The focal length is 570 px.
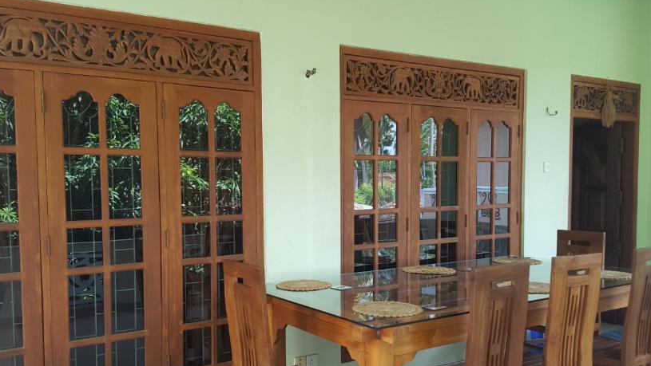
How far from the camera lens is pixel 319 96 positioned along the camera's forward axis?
3738 mm

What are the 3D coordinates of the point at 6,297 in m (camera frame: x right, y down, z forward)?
(-1.57, 0.57, 2.82)

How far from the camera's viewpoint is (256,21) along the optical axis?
349 centimetres

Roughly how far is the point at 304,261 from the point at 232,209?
60cm

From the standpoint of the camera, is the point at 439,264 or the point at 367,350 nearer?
the point at 367,350

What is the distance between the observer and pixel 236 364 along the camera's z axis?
2767mm

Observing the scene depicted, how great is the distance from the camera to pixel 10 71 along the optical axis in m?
2.82

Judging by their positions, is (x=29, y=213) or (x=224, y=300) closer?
(x=29, y=213)

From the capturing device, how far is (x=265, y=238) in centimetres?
355

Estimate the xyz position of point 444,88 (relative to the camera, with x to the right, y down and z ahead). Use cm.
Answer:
(90, -71, 433)

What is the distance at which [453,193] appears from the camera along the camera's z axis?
442cm

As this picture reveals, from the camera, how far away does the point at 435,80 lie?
428 cm

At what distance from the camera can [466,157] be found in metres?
4.44

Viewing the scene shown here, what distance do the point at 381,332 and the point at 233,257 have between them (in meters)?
1.36

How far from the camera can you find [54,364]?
2.91m

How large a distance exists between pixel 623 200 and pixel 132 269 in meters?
4.69

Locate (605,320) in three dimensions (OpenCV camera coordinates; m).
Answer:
(2.86, 1.41, 5.82)

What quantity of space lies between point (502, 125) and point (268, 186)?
7.13 ft

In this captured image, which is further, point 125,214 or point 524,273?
point 125,214

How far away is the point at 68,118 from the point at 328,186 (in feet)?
5.32

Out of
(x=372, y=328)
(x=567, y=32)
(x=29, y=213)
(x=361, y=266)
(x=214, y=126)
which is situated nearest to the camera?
(x=372, y=328)

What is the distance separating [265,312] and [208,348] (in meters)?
1.05

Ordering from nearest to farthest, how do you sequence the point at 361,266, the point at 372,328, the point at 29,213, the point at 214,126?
the point at 372,328 → the point at 29,213 → the point at 214,126 → the point at 361,266
